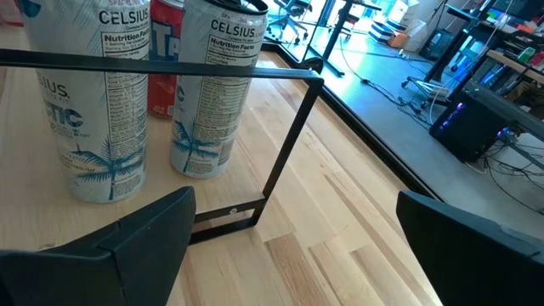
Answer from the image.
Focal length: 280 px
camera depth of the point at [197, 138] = 22.9 centimetres
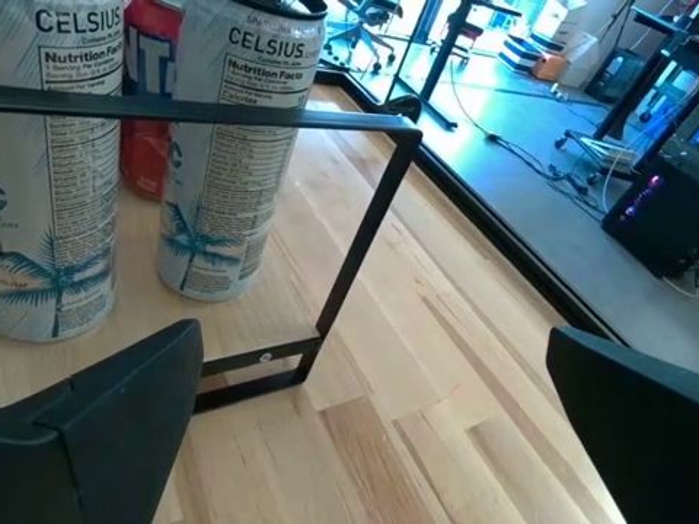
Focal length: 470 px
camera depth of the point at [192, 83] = 18.8 centimetres
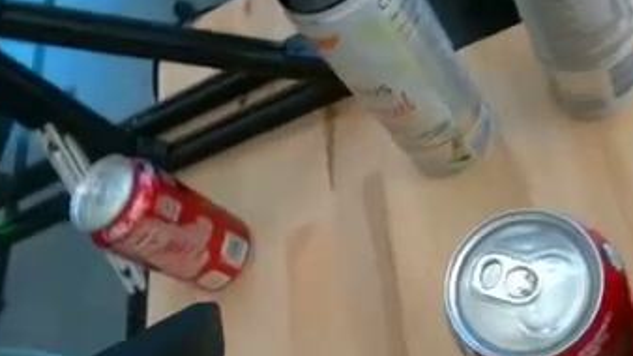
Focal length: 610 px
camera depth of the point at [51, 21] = 45.4 centimetres
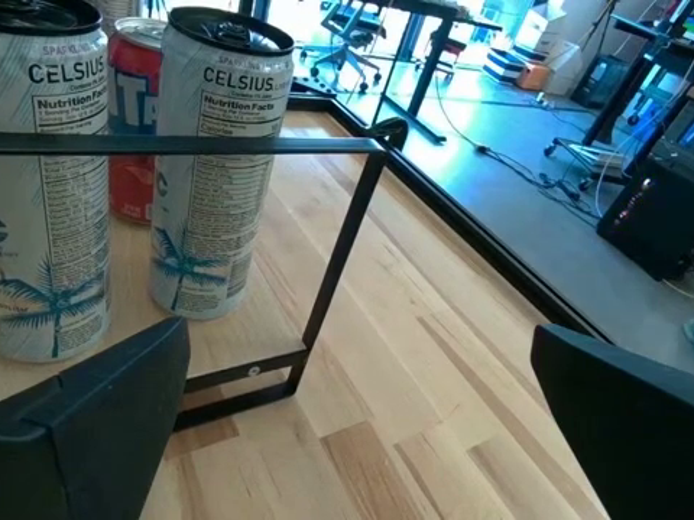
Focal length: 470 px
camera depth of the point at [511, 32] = 459.0 centimetres
